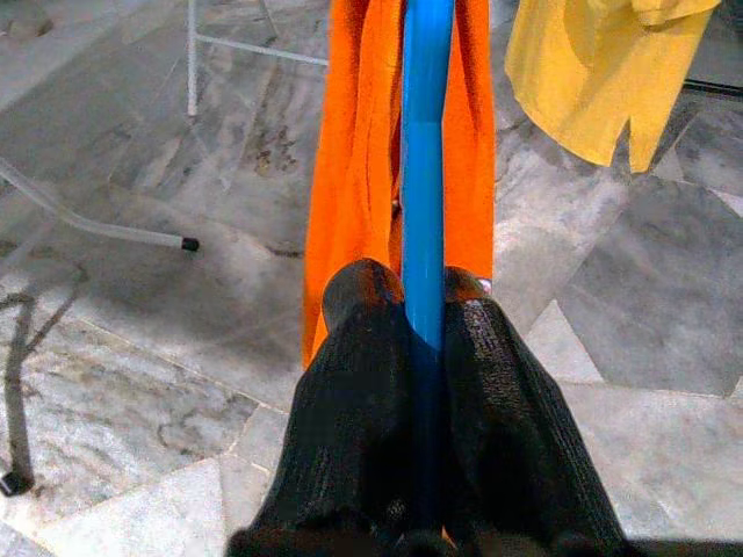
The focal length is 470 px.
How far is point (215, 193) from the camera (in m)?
1.037
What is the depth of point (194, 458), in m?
0.729
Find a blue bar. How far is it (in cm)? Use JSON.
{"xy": [430, 17], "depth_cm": 8.4}
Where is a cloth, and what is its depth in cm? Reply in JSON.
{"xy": [594, 66], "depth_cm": 78.1}
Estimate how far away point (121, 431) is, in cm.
75.9
